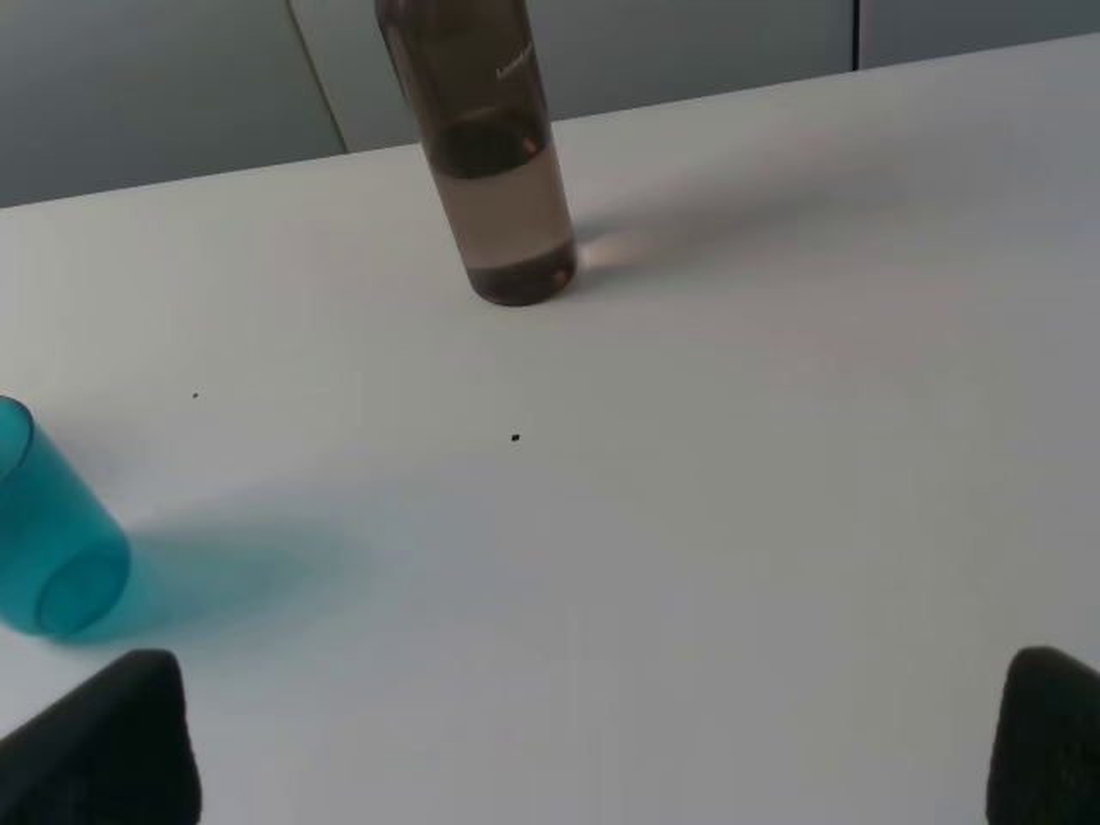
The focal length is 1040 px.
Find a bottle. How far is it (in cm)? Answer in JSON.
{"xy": [464, 52], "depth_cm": 46.9}
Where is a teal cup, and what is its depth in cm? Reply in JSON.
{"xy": [62, 545], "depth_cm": 44.3}
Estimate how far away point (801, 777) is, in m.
0.383
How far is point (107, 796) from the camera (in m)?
0.101
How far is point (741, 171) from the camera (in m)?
0.621
